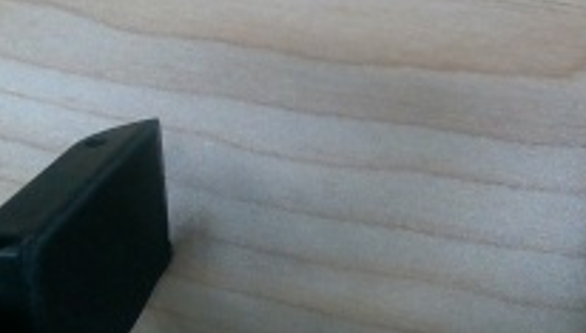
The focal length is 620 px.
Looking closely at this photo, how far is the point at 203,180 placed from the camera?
0.450ft

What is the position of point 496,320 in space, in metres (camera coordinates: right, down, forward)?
(0.041, 0.031, 0.123)

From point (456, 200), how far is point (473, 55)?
0.033m

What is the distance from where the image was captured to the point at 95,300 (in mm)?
81

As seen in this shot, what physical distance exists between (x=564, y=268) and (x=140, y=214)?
3.31 inches

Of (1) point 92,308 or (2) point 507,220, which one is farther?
(2) point 507,220

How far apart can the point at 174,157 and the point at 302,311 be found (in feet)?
0.144

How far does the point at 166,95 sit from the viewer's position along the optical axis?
14.3cm

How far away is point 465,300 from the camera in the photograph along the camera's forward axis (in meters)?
0.124

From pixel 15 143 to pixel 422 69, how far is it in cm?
9.3

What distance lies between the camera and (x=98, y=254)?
0.266 feet

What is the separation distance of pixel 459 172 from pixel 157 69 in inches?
2.84

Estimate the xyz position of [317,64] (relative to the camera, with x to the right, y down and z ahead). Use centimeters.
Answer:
(0.6, -2.3, 14.0)

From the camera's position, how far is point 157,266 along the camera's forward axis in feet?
0.324

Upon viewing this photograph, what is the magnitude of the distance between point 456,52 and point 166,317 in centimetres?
8.3

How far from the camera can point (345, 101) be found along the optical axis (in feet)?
0.448

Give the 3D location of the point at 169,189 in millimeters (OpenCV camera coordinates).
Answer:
(-27, 5, 138)

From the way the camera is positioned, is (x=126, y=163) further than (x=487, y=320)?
No

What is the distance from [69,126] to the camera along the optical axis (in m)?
0.145

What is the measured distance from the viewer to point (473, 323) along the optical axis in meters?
0.123
